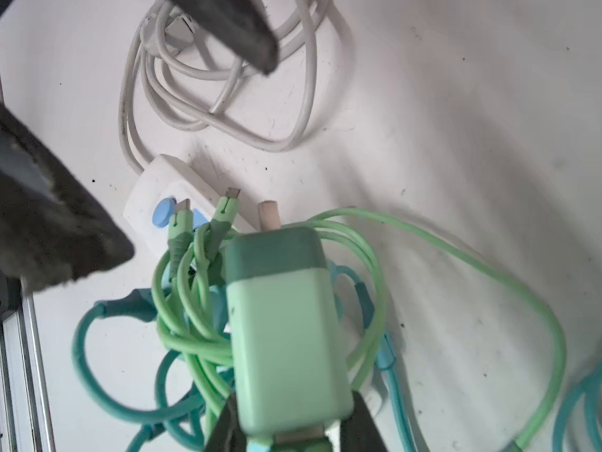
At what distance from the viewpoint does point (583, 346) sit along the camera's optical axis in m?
0.164

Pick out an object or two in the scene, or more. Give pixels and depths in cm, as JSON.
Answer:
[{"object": "light green plug", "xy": [283, 322], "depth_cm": 8.5}]

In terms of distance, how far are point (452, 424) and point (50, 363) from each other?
0.306 m

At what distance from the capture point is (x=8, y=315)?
324 mm

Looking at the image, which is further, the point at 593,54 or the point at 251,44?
the point at 593,54

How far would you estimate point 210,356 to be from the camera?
0.110 meters

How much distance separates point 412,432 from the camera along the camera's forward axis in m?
0.186

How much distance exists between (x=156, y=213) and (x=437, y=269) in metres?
0.175

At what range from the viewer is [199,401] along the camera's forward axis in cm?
12.5

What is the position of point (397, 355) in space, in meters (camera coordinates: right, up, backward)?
(0.051, -0.064, -0.193)

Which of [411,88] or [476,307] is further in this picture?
[411,88]

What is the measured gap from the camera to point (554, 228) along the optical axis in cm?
17.3

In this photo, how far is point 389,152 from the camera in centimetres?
20.9

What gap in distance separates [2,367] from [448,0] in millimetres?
448

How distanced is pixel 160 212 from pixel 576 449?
0.244 m

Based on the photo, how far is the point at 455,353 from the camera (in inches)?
7.21

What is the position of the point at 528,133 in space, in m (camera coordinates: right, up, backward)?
(0.117, 0.045, -0.182)

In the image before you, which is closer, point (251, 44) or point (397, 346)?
point (251, 44)
